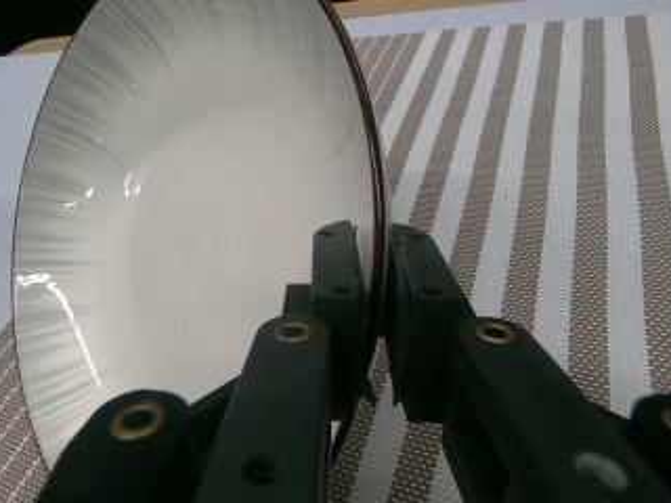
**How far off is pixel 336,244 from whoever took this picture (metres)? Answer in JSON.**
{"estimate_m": 0.094}

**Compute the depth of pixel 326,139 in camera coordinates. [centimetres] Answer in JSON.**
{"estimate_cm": 11.8}

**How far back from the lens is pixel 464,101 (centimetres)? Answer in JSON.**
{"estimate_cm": 25.8}

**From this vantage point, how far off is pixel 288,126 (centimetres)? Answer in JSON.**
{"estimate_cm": 13.0}

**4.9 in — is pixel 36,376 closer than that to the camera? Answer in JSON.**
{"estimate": false}

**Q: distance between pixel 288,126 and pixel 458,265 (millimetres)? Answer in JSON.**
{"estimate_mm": 92}

